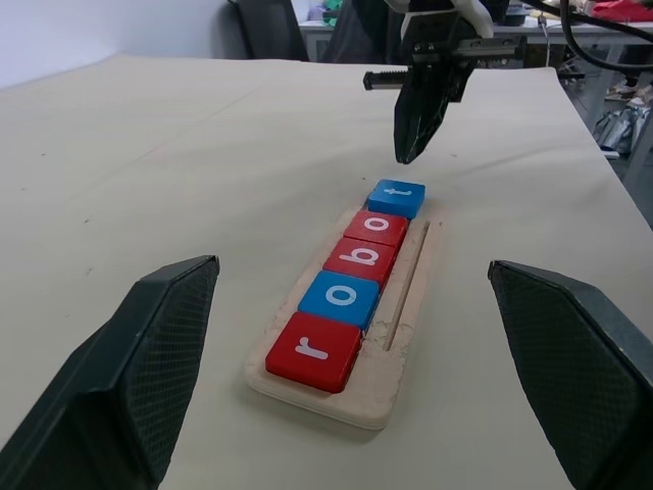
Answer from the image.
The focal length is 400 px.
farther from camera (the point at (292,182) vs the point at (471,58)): the point at (292,182)
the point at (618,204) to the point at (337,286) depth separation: 87 mm
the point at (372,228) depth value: 235 mm
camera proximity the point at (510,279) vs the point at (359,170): the point at (510,279)
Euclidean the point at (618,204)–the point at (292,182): 233 mm
